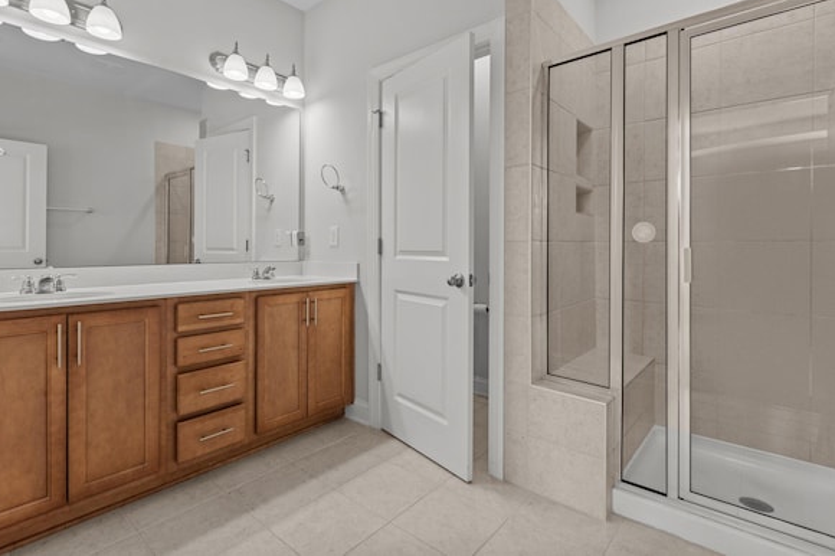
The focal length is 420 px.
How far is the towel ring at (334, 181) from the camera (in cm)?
269.5
